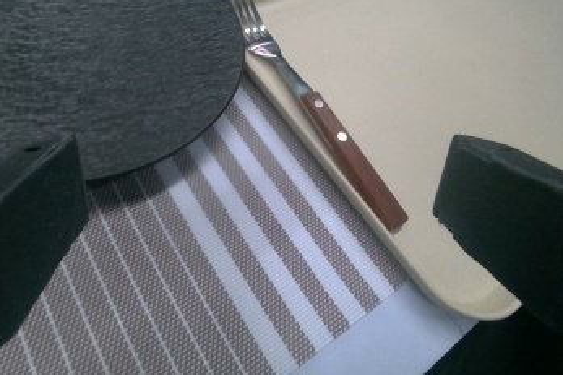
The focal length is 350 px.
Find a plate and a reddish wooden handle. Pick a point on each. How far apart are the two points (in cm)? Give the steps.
Plate: pixel (106, 64), depth ≈ 21.9 cm
Reddish wooden handle: pixel (359, 171), depth ≈ 20.5 cm
Gap in the image plane ≈ 16.7 cm
Depth gap = 21.9 - 20.5 = 1.4 cm
Straight-line distance = sqrt(gap in the image plane^2 + depth gap^2) = sqrt(16.7^2 + 1.4^2) = 16.8 cm
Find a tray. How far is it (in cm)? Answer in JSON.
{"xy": [437, 62], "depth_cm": 27.8}
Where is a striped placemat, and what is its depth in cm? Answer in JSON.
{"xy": [227, 265], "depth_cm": 18.1}
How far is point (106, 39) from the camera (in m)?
0.23
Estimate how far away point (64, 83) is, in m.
0.21
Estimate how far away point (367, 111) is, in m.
0.24
